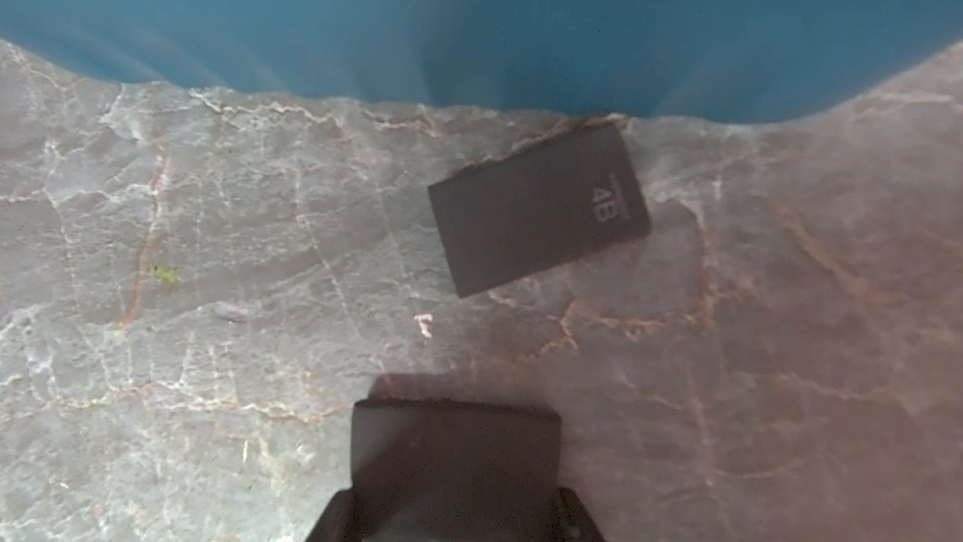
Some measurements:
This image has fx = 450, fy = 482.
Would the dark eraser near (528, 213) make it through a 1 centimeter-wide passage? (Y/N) N
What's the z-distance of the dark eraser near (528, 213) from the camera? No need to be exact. 4 inches, roughly.
